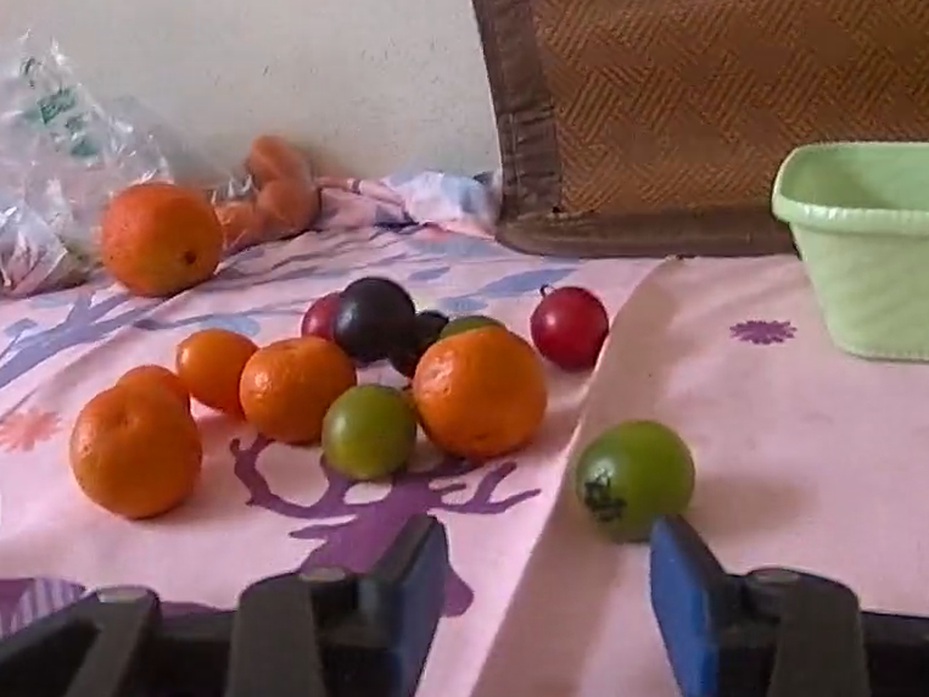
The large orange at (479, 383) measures 4 cm across.
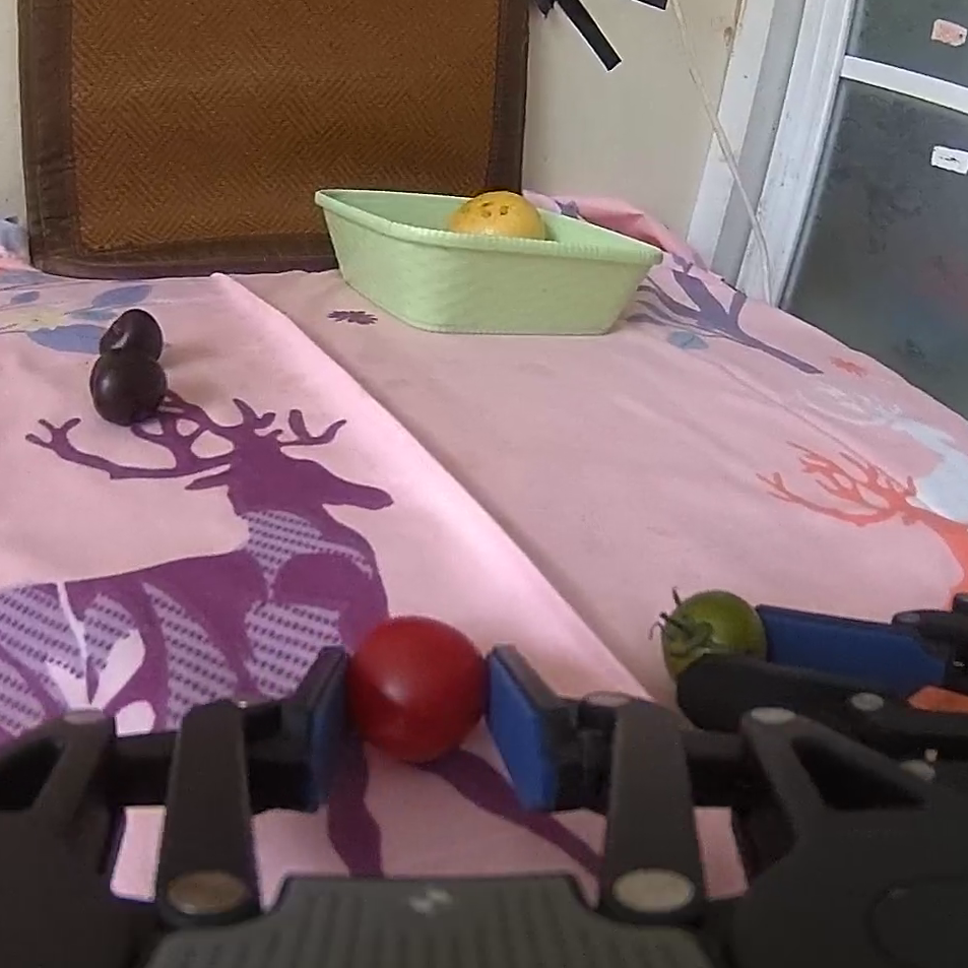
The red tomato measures 3 cm across.
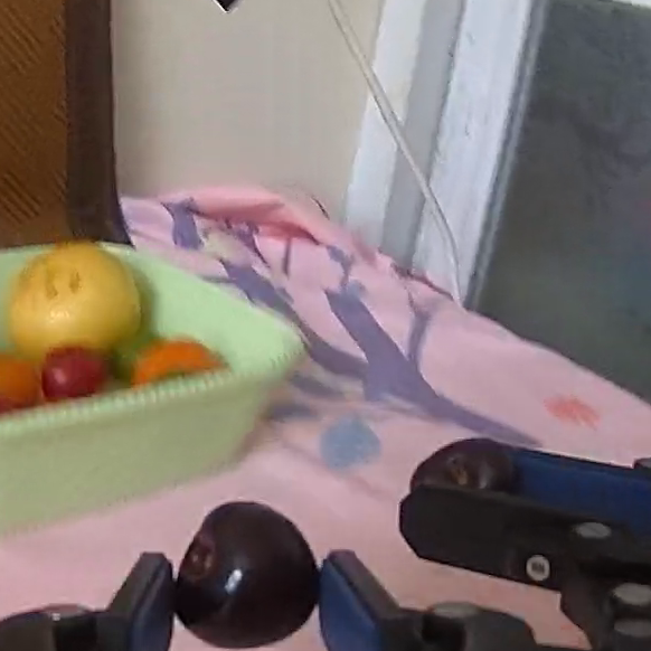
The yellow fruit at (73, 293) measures 6 cm across.
